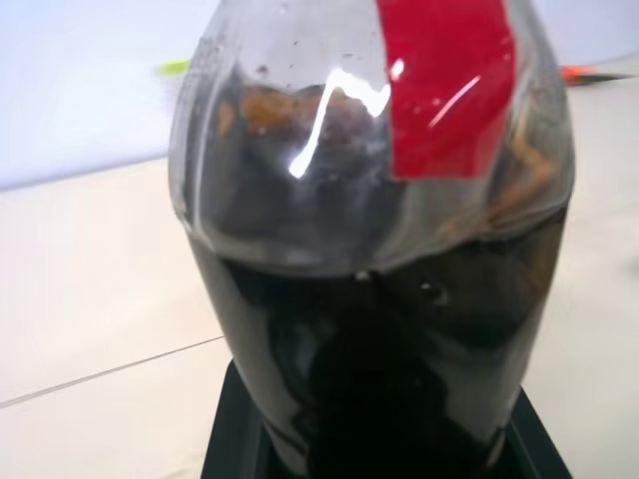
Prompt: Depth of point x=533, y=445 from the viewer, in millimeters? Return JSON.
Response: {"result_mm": 65}

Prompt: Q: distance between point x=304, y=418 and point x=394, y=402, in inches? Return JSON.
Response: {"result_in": 0.8}

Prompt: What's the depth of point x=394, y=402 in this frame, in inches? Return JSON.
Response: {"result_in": 3.3}

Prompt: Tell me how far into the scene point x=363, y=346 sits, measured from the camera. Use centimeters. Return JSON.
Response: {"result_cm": 9.8}

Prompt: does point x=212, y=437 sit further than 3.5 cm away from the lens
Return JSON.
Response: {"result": true}

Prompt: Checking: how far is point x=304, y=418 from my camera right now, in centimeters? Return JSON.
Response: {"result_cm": 8.2}

